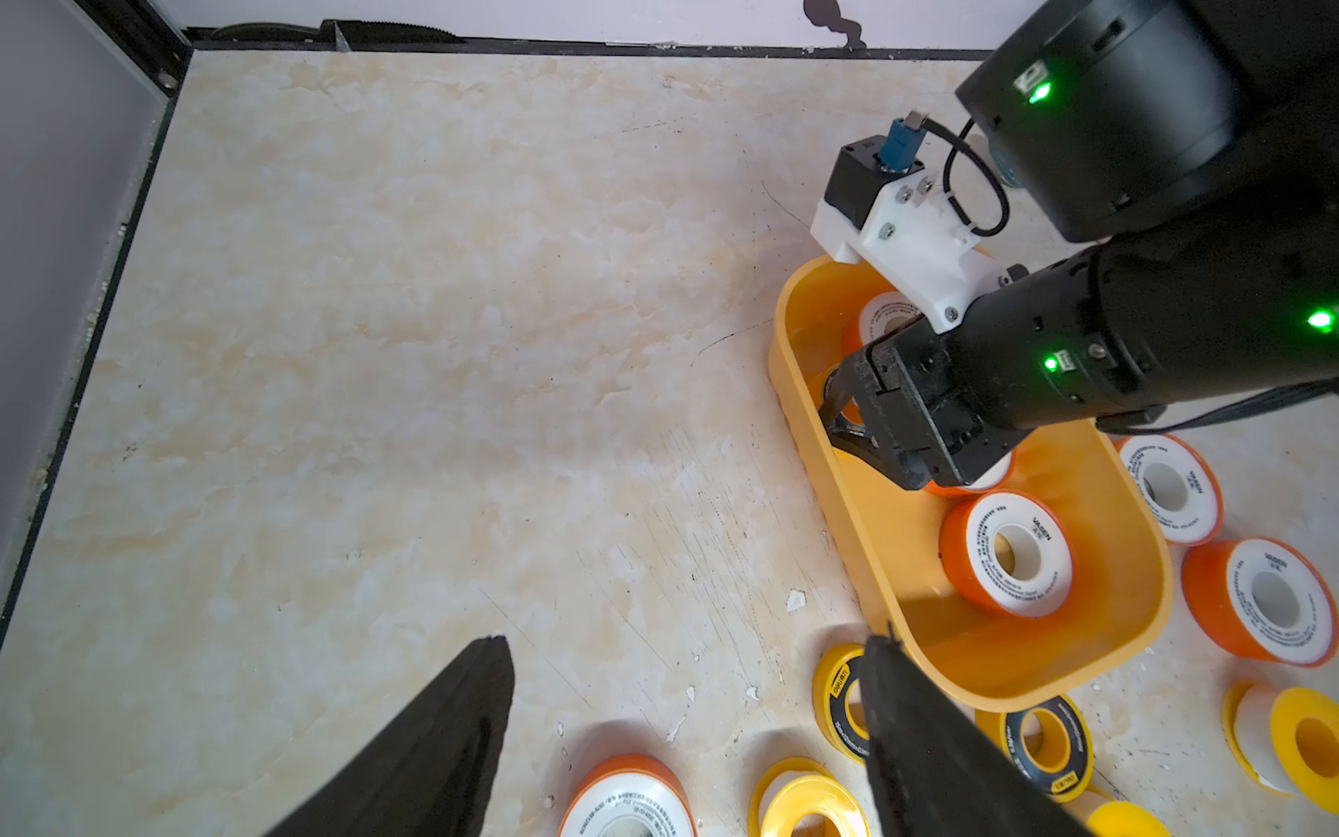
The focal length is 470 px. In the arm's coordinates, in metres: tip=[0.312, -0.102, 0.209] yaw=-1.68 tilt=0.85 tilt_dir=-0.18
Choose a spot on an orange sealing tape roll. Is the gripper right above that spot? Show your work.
Orange sealing tape roll: at (630, 794)
Going straight down, the gripper lands at: (650, 624)
Gap right in the picture ≈ -0.010 m
Gap up in the picture ≈ -0.071 m
Picture right, in the arm's axes = (cos(yaw), sin(yaw)) = (cos(-1.68), sin(-1.68)) = (-0.109, -0.994)
Picture up, in the arm's axes = (-sin(yaw), cos(yaw)) = (0.994, -0.109)
Move = gap right × picture right + gap up × picture up = -0.010 × (-0.109, -0.994) + (-0.071) × (0.994, -0.109) = (-0.069, 0.018) m
New position = tip + move = (0.312, -0.102) + (-0.069, 0.018) = (0.243, -0.084) m
Length of the move = √((-0.069)² + 0.018²) = 0.071 m
Lined up (within 0.02 m)? 0.071 ≥ 0.02, so no
